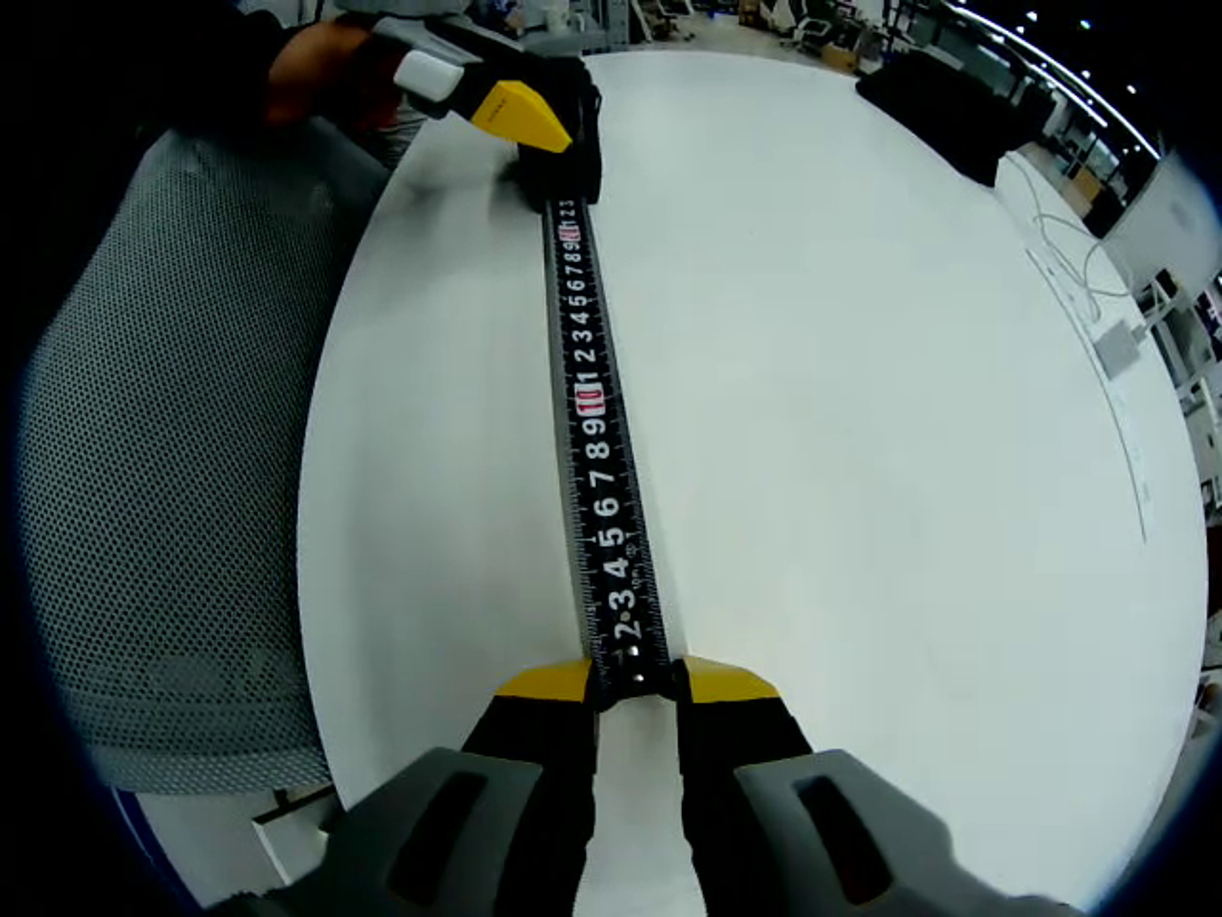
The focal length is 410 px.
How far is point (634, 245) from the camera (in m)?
0.184
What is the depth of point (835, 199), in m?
0.201
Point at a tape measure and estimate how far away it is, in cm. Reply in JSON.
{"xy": [608, 539], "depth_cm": 12.7}
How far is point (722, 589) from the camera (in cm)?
13.4
